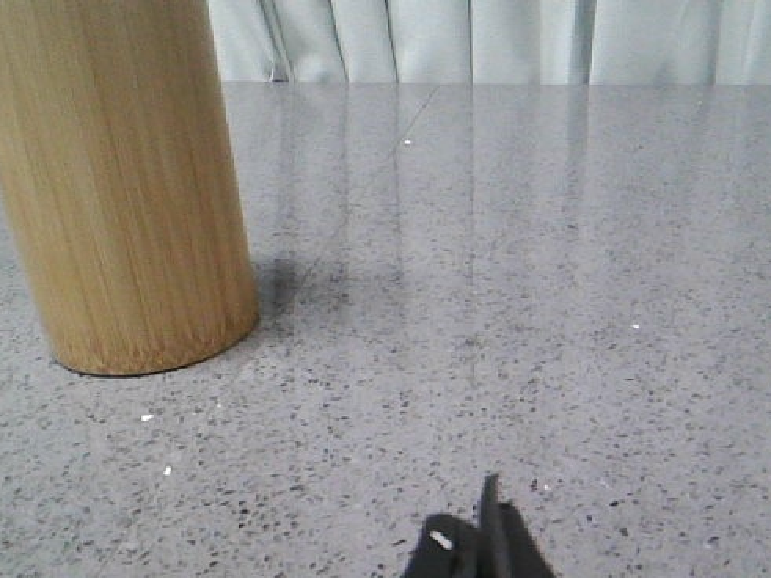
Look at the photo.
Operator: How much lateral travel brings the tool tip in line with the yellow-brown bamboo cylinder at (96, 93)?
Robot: 114 millimeters to the left
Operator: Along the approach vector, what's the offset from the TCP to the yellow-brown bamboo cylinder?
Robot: 151 millimeters
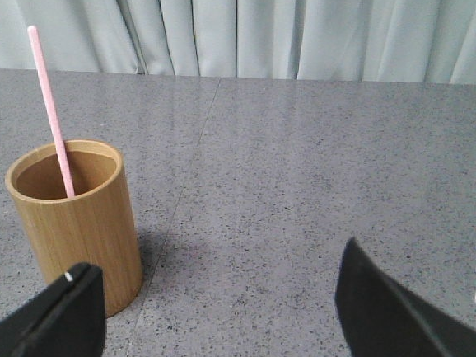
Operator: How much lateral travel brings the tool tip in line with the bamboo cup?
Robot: 90 millimeters to the left
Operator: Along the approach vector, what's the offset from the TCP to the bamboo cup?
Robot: 155 millimeters
